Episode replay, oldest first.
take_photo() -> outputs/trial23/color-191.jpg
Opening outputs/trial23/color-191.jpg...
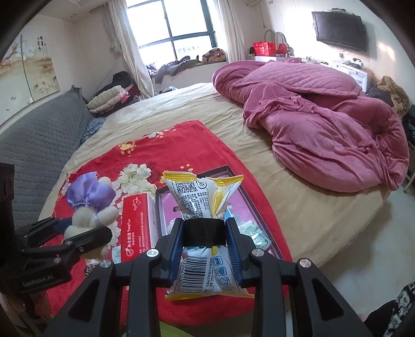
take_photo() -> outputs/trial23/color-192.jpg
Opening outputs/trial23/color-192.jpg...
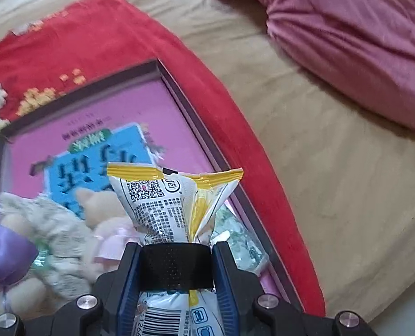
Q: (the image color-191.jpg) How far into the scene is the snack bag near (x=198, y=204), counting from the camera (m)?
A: 0.113 m
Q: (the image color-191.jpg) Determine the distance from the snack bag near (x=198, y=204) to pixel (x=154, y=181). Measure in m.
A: 0.453 m
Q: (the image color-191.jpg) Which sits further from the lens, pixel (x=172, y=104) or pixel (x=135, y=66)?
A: pixel (x=135, y=66)
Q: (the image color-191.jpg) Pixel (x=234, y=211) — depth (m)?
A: 0.379 m
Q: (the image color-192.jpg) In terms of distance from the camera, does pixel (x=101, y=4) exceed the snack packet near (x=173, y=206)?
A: yes
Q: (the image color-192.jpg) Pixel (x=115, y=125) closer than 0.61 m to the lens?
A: yes
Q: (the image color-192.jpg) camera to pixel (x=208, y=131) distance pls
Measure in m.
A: 0.258 m
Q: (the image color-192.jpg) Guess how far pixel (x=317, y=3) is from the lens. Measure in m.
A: 0.273 m
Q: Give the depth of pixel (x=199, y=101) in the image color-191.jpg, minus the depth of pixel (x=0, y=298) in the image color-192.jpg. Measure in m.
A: 0.991 m
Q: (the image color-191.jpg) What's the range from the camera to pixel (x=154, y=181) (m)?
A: 0.531 m
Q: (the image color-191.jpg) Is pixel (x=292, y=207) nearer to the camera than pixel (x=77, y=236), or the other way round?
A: pixel (x=77, y=236)
